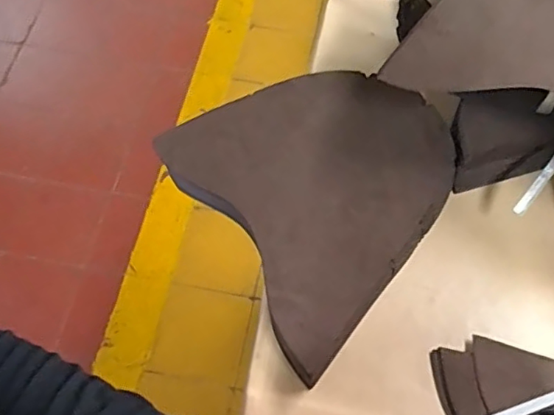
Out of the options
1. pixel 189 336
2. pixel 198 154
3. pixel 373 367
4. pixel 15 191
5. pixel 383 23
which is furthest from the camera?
pixel 15 191

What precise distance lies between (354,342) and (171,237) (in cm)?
87.3

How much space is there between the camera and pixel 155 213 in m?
1.296

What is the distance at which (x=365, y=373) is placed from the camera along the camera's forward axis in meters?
0.446

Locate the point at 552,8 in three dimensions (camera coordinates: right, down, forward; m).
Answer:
(0.204, -0.148, 0.412)

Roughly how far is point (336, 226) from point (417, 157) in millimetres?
92

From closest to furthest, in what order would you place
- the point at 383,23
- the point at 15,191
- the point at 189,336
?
1. the point at 383,23
2. the point at 189,336
3. the point at 15,191

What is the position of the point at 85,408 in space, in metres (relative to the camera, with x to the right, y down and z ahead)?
(-0.128, 0.134, 0.378)

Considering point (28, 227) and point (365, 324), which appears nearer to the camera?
point (365, 324)

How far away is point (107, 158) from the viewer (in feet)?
4.554

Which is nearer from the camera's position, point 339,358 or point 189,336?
point 339,358

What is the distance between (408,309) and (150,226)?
0.906 metres

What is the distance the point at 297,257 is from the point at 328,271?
28 millimetres

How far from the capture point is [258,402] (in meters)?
0.440

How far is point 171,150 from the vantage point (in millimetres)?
510

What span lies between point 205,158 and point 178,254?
79.8cm

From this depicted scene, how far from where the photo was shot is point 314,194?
472 millimetres

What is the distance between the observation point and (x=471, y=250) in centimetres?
49.6

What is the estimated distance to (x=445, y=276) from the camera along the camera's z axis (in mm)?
485

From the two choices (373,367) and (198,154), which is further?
(198,154)

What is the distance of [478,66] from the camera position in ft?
1.335

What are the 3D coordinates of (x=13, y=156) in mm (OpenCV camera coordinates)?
(-643, -125, 1385)

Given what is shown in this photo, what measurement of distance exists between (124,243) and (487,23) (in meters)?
1.040
